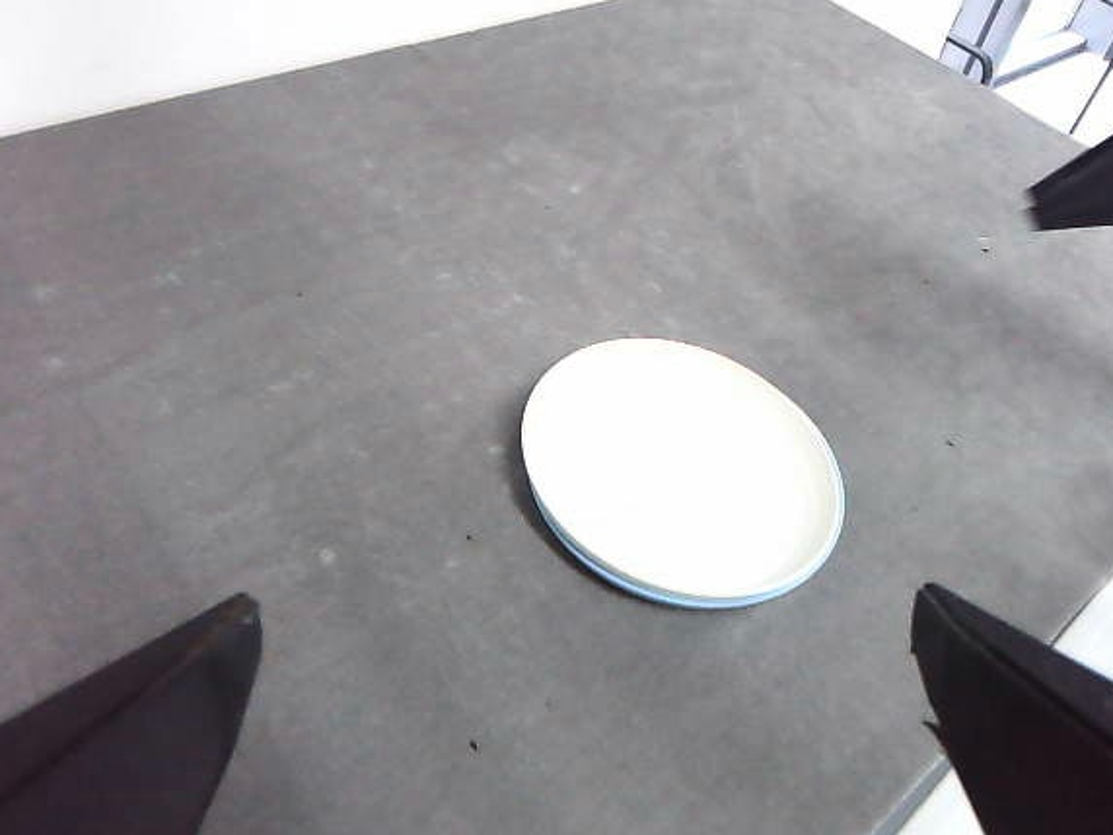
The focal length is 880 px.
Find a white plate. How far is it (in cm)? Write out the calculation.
Position in the image: (682, 477)
Edge pixels: (530, 401), (830, 550)
Apparent size = sqrt((830 - 530)**2 + (550 - 401)**2) = 335 px
True size ~ 20.2 cm
Distance from the camera = focal length * true size / apparent size = 880 * 20.2 / 335 = 53.1 cm
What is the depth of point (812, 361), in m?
0.675
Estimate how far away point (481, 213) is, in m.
0.737
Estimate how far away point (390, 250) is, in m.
0.689
